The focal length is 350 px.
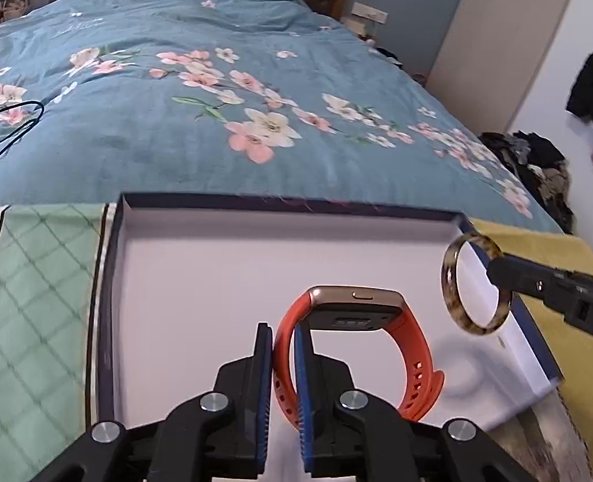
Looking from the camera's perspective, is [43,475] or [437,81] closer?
[43,475]

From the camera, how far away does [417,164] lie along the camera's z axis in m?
0.634

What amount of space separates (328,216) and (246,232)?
0.214 feet

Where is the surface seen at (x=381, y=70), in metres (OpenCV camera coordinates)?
(0.306, -0.599, 1.118)

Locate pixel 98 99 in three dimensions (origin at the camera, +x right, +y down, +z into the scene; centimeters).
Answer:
(-28.4, -20.5, 42.1)

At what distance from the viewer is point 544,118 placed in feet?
4.796

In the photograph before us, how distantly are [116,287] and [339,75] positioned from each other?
0.956m

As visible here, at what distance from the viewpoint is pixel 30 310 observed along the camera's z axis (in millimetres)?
163

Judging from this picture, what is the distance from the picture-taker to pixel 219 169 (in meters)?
0.424

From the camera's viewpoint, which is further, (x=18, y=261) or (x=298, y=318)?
(x=18, y=261)

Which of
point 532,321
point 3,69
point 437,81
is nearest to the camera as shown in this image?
point 532,321

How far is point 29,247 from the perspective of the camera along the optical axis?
0.625 ft

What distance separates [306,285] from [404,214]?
11.9 cm

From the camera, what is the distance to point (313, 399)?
80 millimetres

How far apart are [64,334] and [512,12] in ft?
8.111

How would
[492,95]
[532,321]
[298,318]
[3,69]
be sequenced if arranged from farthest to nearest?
1. [492,95]
2. [3,69]
3. [532,321]
4. [298,318]

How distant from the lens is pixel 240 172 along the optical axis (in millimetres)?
432

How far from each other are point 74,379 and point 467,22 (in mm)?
2717

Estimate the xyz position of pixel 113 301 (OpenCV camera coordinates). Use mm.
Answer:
(-109, 36, 188)

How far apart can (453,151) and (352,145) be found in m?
0.335

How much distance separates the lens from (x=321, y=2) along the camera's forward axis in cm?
175.5

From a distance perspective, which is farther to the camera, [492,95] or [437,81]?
[437,81]

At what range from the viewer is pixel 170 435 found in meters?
0.065
